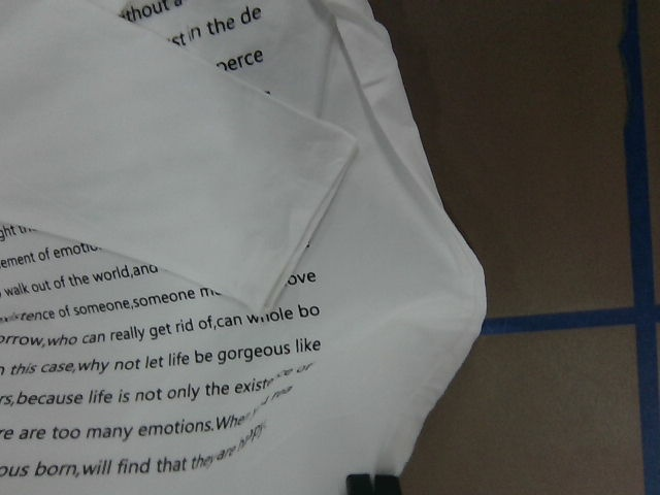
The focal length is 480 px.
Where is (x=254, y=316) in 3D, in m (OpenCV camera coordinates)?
(-0.043, 0.039, 0.268)

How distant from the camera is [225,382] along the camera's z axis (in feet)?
0.868

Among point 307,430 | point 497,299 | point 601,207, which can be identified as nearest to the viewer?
point 307,430

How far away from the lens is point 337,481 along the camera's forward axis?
182 mm

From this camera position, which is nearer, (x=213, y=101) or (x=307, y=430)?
(x=307, y=430)

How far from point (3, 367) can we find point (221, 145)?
187mm

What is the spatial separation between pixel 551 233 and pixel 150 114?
0.237m

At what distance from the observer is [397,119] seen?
0.857 ft

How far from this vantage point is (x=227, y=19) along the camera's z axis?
0.263m

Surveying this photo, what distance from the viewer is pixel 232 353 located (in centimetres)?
26.8

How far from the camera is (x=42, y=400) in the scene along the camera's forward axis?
0.902 ft

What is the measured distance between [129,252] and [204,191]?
2.32 inches

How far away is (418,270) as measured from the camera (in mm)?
251

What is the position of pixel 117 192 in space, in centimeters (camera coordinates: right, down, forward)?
(-12.7, -3.2, 28.4)

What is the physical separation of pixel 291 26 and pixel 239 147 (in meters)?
0.072

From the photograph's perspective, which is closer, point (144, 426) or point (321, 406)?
point (321, 406)

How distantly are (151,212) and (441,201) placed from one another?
6.68 inches

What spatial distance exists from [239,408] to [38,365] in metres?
0.131

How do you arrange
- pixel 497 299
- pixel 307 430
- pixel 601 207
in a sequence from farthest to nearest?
pixel 497 299, pixel 601 207, pixel 307 430

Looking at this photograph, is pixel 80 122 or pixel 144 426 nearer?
pixel 144 426

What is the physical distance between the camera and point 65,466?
25.9 centimetres

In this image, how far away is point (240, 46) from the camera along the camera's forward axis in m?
0.265

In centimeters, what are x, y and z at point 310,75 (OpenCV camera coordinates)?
(-1.1, -9.5, 26.5)
